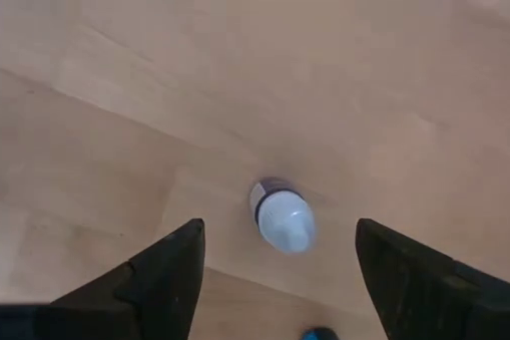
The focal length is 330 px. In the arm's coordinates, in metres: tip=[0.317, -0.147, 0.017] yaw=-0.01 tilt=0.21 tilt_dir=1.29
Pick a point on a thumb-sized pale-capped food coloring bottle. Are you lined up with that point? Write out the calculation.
Thumb-sized pale-capped food coloring bottle: at (280, 217)
Spot straight below the gripper: (289, 236)
Offset right in the image ~ -0.004 m
Offset up in the image ~ 0.008 m
Image right, in the arm's axes = (cos(yaw), sin(yaw)) = (cos(-0.01), sin(-0.01)) = (1.000, -0.010)
Image up, in the arm's axes = (-sin(yaw), cos(yaw)) = (0.010, 1.000)
Move = offset right * image right + offset up * image up = -0.004 * (1.000, -0.010) + 0.008 * (0.010, 1.000) = (-0.004, 0.008) m
Goal = tip + move = (0.317, -0.147) + (-0.004, 0.008) = (0.313, -0.139) m
Length of the move = sqrt((-0.004)**2 + 0.008**2) = 0.009 m
Lined up (within 0.02 m)? 0.009 < 0.02, so yes
